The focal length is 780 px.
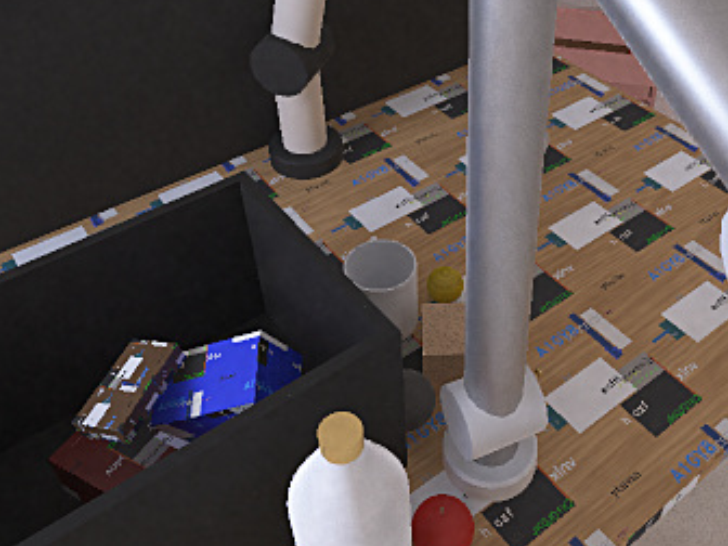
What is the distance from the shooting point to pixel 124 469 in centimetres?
82.3

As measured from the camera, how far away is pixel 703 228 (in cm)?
108.8

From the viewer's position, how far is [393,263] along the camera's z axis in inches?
39.29

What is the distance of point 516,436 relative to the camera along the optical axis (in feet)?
2.532

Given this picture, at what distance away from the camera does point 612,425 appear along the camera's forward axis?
34.59 inches

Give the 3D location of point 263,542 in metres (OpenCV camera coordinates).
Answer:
(-0.090, 0.248, 0.778)

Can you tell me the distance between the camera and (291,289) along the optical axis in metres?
0.893

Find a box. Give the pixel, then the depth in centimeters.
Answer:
[128,391], 75.3 centimeters

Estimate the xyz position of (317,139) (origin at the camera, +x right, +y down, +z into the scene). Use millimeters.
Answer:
(-70, -208, 1205)

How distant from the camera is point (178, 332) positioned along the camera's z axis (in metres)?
0.966

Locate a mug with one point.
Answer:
(386, 271)

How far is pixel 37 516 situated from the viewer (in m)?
0.864
